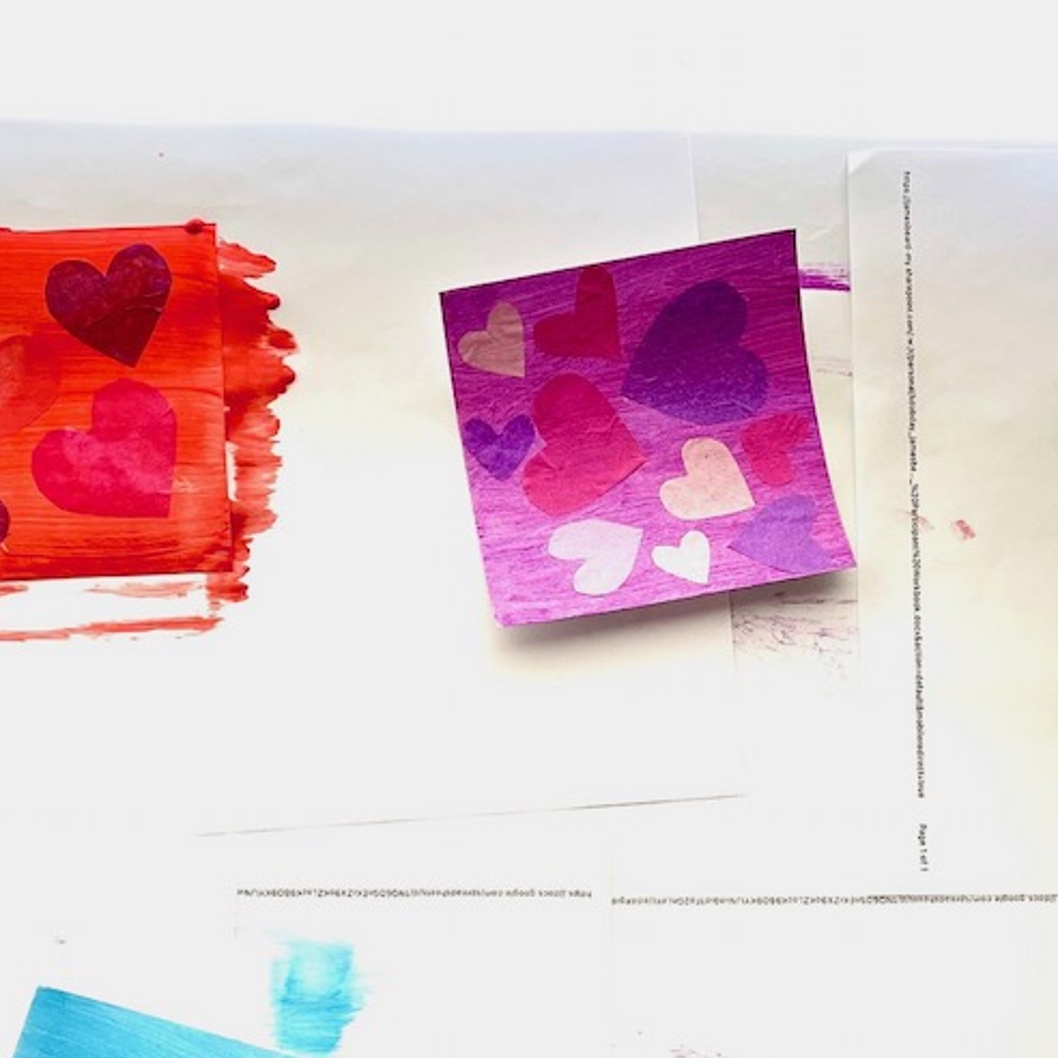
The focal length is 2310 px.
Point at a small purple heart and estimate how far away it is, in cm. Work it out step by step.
Location: (699, 360)
Endpoints: (687, 418), (715, 282)
Size in pixels = sqrt((715 - 687)^2 + (418 - 282)^2) = 139 px
Real size ≈ 3.9 cm
Distance = focal length * real size / size in pixels = 2310 * 3.9 / 139 = 64.8 cm
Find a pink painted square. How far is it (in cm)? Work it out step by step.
Location: (644, 433)
Endpoints: (463, 463), (811, 396)
Size in pixels = sqrt((811 - 463)^2 + (463 - 396)^2) = 354 px
Real size ≈ 10.2 cm
Distance = focal length * real size / size in pixels = 2310 * 10.2 / 354 = 66.6 cm
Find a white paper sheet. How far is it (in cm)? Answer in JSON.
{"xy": [334, 564], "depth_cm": 66.8}
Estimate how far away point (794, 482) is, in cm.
66.5
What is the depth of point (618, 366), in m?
0.67
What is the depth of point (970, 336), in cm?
67.4
